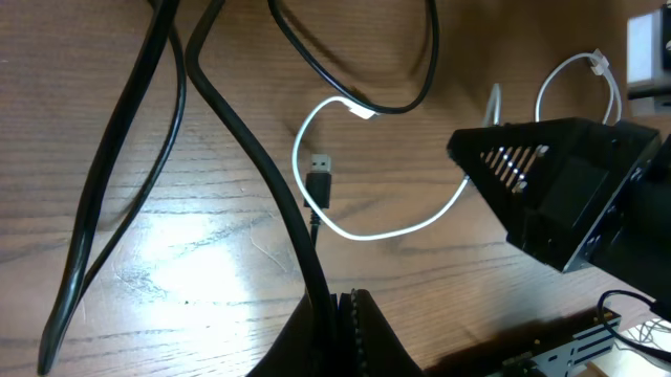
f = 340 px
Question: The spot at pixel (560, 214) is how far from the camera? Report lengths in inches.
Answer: I'd estimate 6 inches.

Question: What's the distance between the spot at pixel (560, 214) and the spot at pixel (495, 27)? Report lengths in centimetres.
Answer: Approximately 19 centimetres.

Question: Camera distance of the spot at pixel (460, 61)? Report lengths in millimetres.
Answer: Maybe 273 millimetres.

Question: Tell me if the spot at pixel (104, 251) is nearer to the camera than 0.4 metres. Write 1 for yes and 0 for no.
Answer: 1

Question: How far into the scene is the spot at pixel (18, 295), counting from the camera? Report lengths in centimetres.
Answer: 20 centimetres.

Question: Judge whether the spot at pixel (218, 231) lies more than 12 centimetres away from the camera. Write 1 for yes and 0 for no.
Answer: 1

